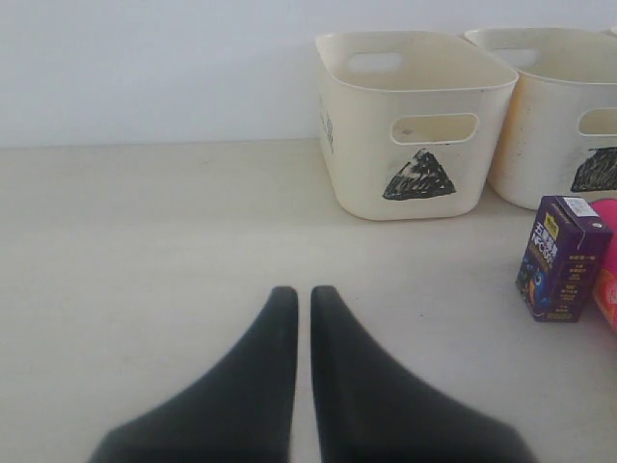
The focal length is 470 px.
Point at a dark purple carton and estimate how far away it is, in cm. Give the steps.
Position in the image: (571, 238)
Edges: (544, 320), (582, 199)
Size in pixels = √((582 - 544)² + (320 - 199)²) = 127 px
True size ≈ 9.7 cm
Distance from the camera = focal length · true size / size in pixels = 470 · 9.7 / 127 = 35.9 cm
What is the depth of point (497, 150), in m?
0.52
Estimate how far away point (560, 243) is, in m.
0.33
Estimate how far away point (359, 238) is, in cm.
47.8
